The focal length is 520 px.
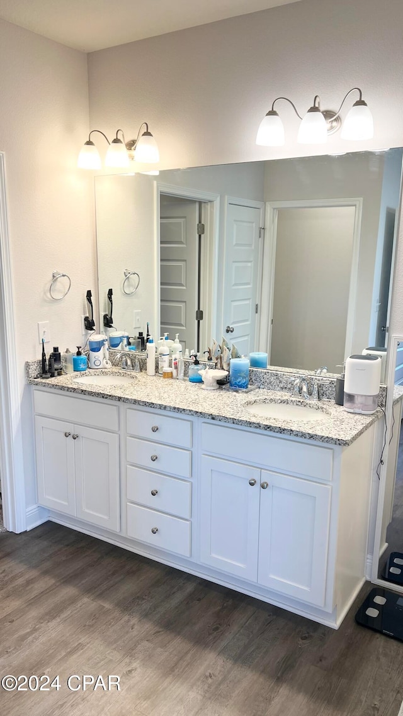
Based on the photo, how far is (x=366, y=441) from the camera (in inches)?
88.3

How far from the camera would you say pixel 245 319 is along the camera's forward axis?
2.70 metres

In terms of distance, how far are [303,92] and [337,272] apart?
82 cm

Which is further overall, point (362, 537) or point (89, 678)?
point (362, 537)

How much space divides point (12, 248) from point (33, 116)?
698 mm

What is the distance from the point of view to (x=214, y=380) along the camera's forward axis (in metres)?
2.63

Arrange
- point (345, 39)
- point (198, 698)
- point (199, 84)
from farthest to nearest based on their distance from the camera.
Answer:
point (199, 84)
point (345, 39)
point (198, 698)

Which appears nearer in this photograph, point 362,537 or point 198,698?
point 198,698

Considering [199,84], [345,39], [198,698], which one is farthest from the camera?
[199,84]

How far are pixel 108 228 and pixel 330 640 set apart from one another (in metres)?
2.40

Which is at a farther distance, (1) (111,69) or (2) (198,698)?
(1) (111,69)

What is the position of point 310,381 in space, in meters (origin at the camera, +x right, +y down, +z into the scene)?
(0.52, 0.11, 2.51)

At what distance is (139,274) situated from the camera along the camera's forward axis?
3057 mm

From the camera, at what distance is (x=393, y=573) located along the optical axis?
2439mm

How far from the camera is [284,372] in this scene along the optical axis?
2.61 meters

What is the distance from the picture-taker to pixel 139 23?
8.44 ft

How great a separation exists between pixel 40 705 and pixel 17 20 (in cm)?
293

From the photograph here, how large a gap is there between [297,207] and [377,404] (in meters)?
0.98

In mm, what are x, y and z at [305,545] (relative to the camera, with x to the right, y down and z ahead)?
(412, 745, 2086)

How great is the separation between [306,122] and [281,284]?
2.39 feet

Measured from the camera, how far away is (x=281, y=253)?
2.54 metres

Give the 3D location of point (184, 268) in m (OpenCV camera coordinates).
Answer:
(-0.09, -0.48, 2.86)

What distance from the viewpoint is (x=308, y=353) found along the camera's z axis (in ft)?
8.36
